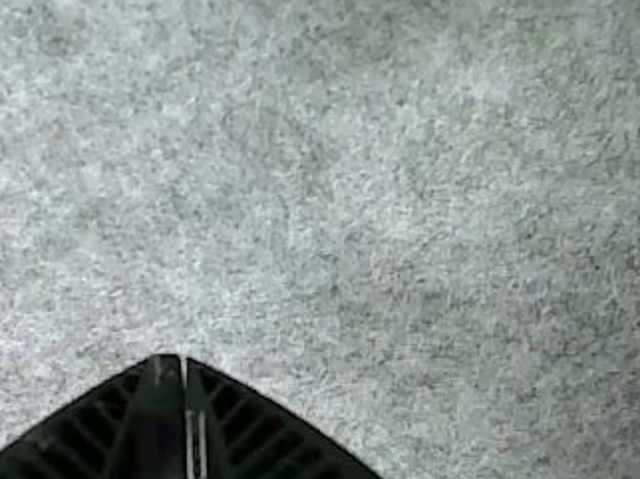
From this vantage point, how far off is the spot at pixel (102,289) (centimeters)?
17.9 centimeters.
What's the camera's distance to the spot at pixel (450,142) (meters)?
0.172 meters.
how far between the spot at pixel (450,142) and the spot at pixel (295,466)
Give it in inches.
3.3 inches.
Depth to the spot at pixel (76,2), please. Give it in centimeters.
15.3 centimeters.
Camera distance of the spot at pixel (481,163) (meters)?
0.175 meters.
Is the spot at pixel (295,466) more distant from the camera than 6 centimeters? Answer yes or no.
Yes.
